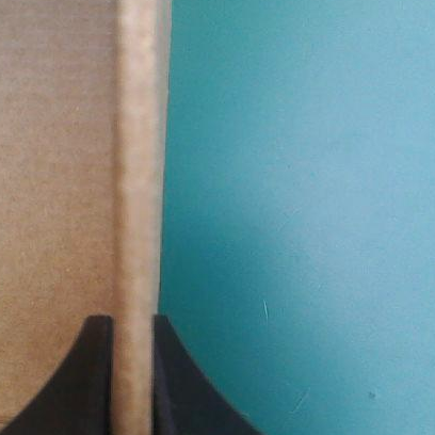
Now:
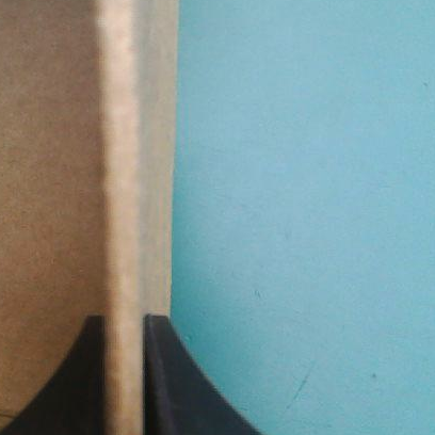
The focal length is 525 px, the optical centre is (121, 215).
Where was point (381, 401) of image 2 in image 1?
[376, 416]
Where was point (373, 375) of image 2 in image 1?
[370, 390]
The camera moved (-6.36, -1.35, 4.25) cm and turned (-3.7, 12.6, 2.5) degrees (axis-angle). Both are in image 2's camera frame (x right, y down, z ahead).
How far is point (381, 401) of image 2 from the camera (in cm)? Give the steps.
In image 1: (376, 416)
Lens distortion: small
Without the rotation = (376, 416) rotated by (3.7, -12.6, -2.5) degrees = (248, 357)
Shift in x = 248 - 381 = -133 px
Pixels from centre = 248 - 121 = 127 px
Depth = (focal length * move right - pixels from centre * move ahead) / shift = (525 * (-6.36) - 127 * 4.25) / (-133) = (-3339 - 539.75) / (-133) = -3878.75 / (-133) = 29.2 cm
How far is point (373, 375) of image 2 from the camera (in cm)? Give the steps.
In image 1: (370, 390)
Lens distortion: small
Without the rotation = (370, 390) rotated by (3.7, -12.6, -2.5) degrees = (243, 334)
Shift in x = 243 - 373 = -130 px
Pixels from centre = 243 - 121 = 122 px
Depth = (focal length * move right - pixels from centre * move ahead) / shift = (525 * (-6.36) - 122 * 4.25) / (-130) = (-3339 - 518.5) / (-130) = -3857.5 / (-130) = 29.7 cm
